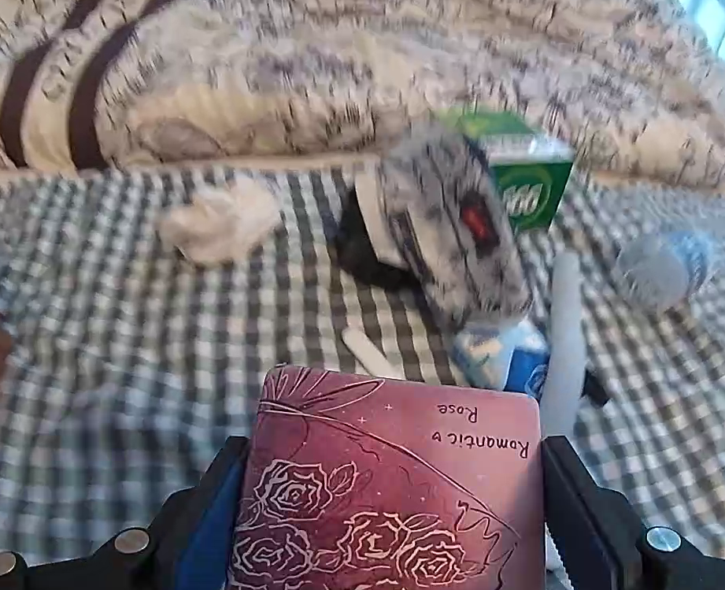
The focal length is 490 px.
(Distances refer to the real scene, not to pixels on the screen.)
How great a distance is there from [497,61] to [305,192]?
27.6 centimetres

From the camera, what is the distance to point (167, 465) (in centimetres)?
20.7

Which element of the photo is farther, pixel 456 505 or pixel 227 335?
pixel 227 335

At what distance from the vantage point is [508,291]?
24.8cm

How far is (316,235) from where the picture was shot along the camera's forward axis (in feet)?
1.116

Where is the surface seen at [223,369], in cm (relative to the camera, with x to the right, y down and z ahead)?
(-7.6, 4.0, 25.6)

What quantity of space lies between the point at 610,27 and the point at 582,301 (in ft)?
1.589

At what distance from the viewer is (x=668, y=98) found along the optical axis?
0.498 meters

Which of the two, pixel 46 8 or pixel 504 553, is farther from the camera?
pixel 46 8

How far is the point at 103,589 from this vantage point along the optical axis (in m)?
0.063

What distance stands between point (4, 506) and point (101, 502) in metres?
0.056

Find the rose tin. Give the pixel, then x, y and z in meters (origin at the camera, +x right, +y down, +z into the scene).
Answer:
(391, 513), at (0.007, 0.054, 0.110)

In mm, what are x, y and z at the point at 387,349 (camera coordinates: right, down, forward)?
(15, 32, 281)

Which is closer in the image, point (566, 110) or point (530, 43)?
point (566, 110)

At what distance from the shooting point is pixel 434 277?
28.2 centimetres

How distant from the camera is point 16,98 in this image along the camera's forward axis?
0.353 m

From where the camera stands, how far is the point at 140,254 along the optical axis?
0.313 m

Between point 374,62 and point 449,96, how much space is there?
0.080 metres
